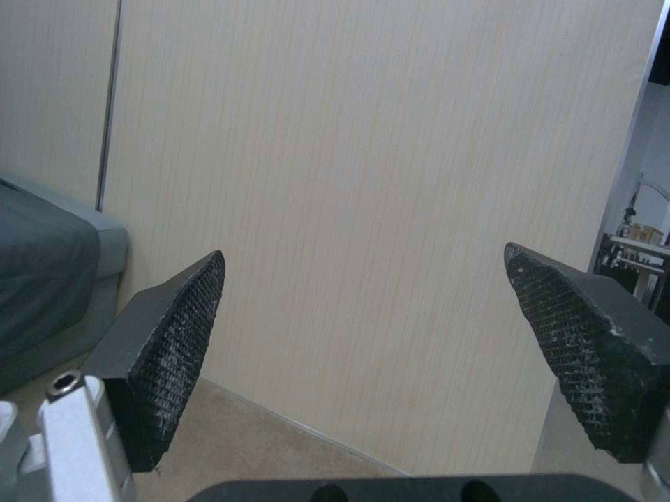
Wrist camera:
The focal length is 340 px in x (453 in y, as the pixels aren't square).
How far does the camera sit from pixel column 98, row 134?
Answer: It's roughly 96.4 centimeters from the lens.
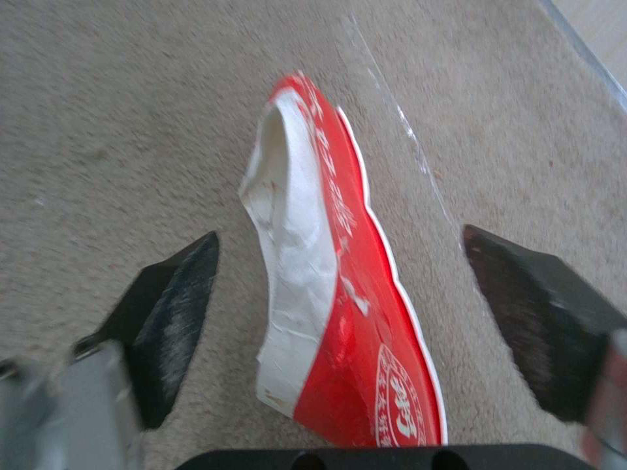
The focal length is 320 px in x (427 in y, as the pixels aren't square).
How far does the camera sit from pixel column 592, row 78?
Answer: It's roughly 40.6 centimeters from the lens.
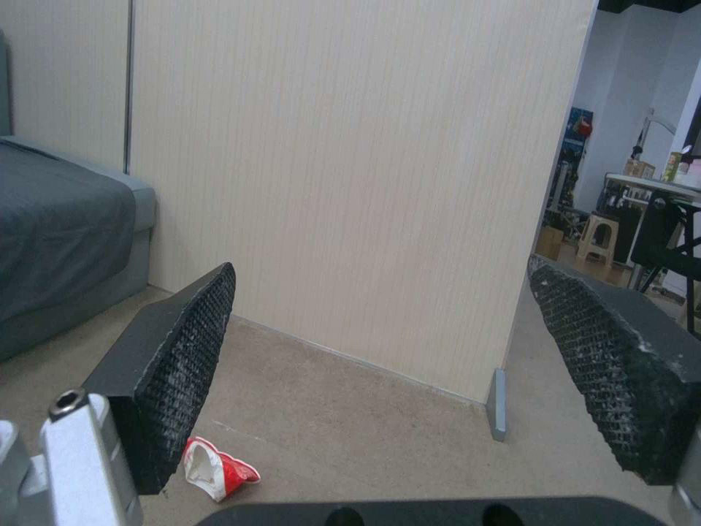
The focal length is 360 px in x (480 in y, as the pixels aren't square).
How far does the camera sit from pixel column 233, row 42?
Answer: It's roughly 100.7 centimeters from the lens.
